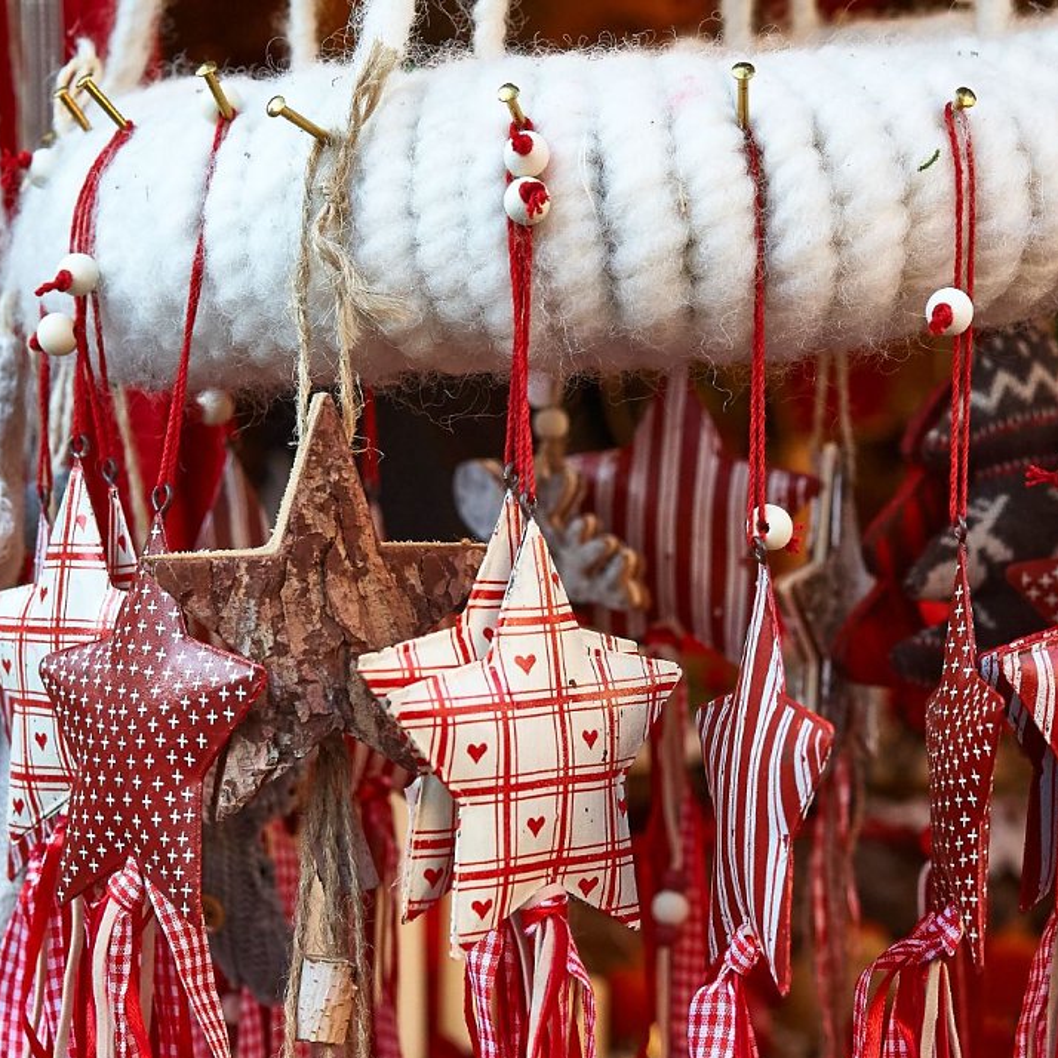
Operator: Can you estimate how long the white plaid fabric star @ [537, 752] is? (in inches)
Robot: I make the white plaid fabric star @ [537, 752] about 3.3 inches.
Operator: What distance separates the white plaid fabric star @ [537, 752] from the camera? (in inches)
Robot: 22.5 inches, roughly.
